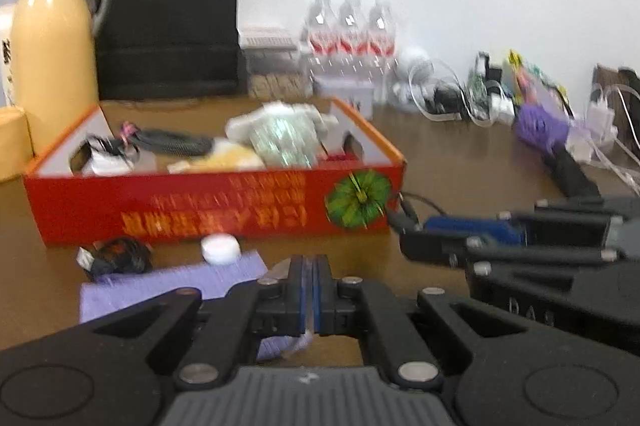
How far back from the lens is the white cap, in centimetres? Number only.
Answer: 28.2
would the white cap be more than 7 cm across
Return a boolean.
Answer: False
Where along the depth axis is the red cardboard box, counting from the camera, in centimetres? Number only.
Answer: 29.4
